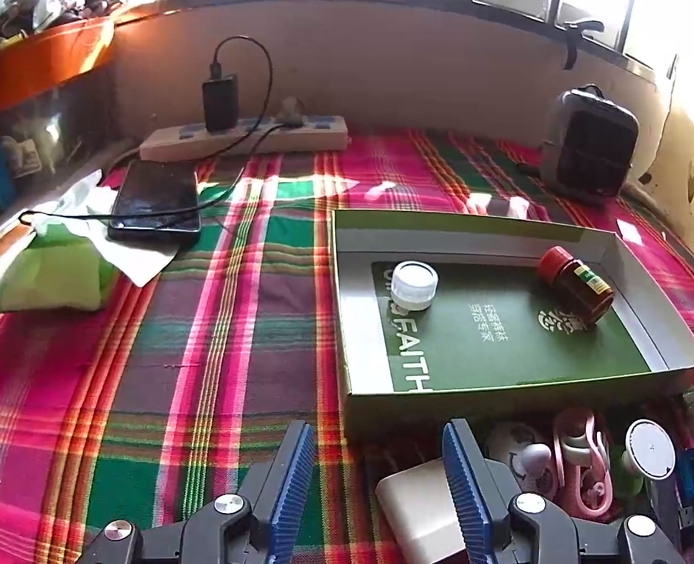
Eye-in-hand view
Give me the depth of the point at [97, 351].
=> 0.197 m
If you measured from the camera, would the point at [516, 196] or the point at [86, 451] be closer?
=> The point at [86, 451]
please estimate depth for the white rounded-corner block at [420, 515]
=> 0.121 m
